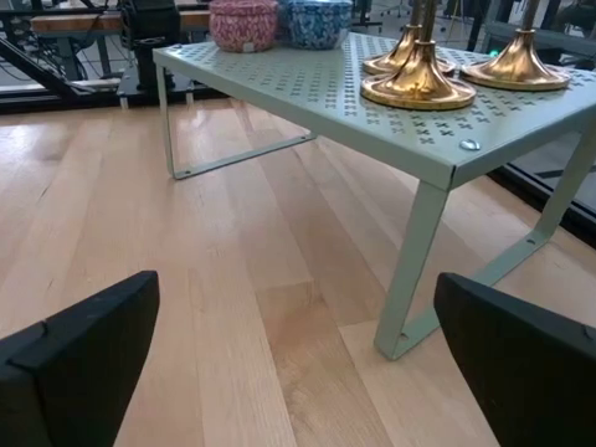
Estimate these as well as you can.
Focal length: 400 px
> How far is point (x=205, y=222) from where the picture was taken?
0.371 metres
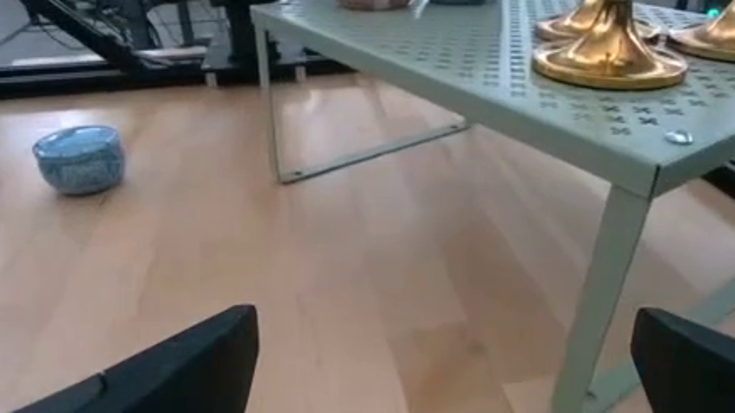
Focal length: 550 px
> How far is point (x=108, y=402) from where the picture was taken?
0.067 metres
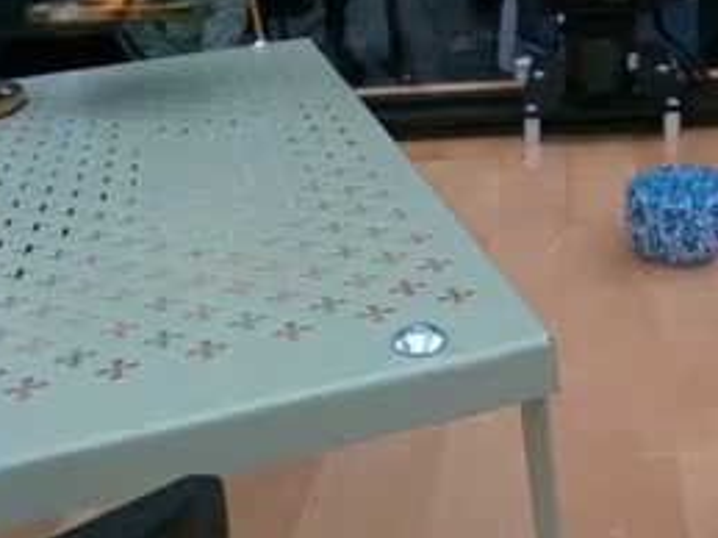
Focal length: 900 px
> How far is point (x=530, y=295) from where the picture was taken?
0.485 metres
